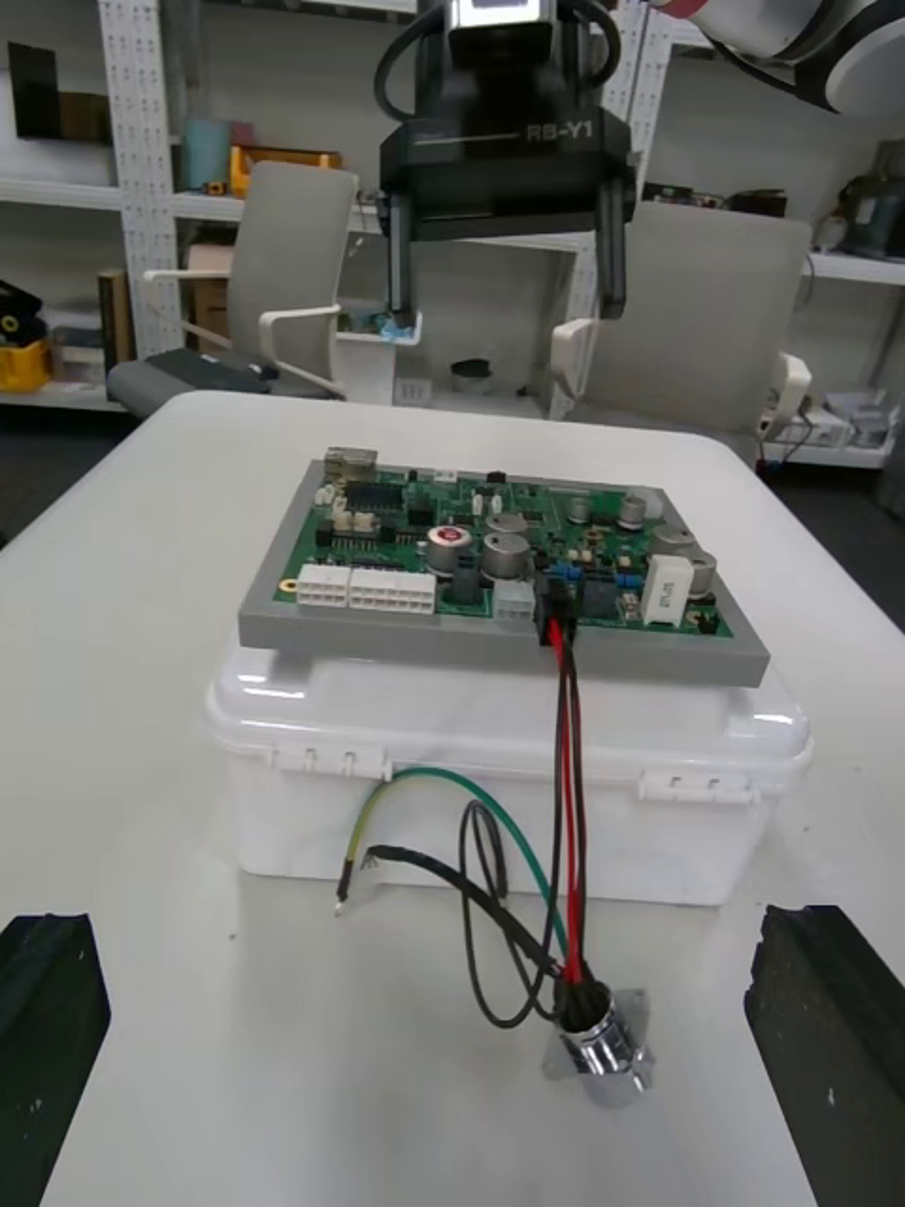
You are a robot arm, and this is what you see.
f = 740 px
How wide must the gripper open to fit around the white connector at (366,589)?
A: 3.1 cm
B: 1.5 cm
B

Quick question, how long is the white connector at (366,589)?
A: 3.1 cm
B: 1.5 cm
A

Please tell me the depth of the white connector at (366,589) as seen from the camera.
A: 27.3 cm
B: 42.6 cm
A

